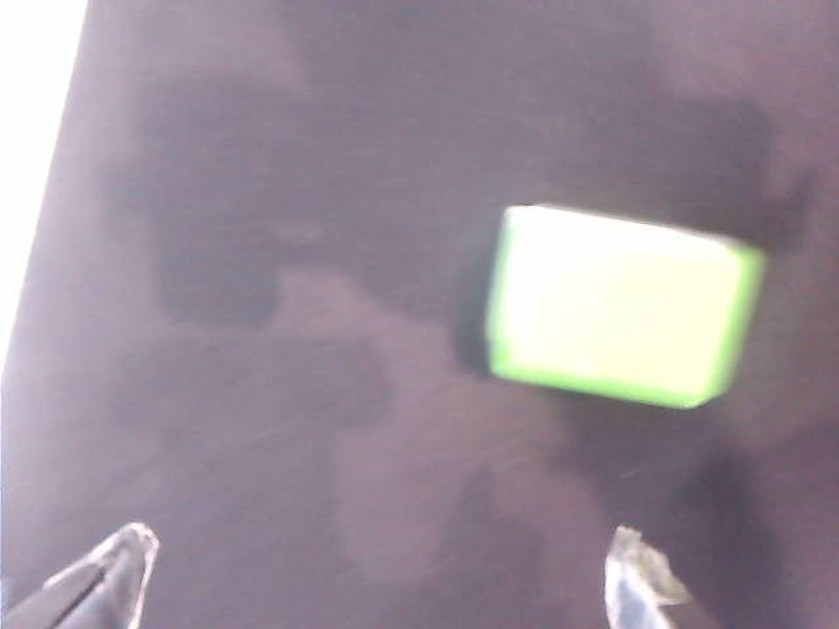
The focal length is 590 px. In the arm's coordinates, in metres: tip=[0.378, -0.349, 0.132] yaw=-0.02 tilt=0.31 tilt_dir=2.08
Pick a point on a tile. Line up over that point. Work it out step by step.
Tile: pixel (616, 305)
Where the gripper would land: (444, 378)
Error right in the picture ≈ 0.040 m
Error up in the picture ≈ 0.033 m
Picture right, in the arm's axes = (cos(yaw), sin(yaw)) = (cos(-0.02), sin(-0.02)) = (1.000, -0.020)
Picture up, in the arm's axes = (-sin(yaw), cos(yaw)) = (0.020, 1.000)
Move = error right × picture right + error up × picture up = 0.040 × (1.000, -0.020) + 0.033 × (0.020, 1.000) = (0.041, 0.032) m
New position = tip + move = (0.378, -0.349) + (0.041, 0.032) = (0.419, -0.317) m
Distance to move = √(0.041² + 0.032²) = 0.052 m
Lined up already (within 0.02 m)? 0.052 ≥ 0.02, so no
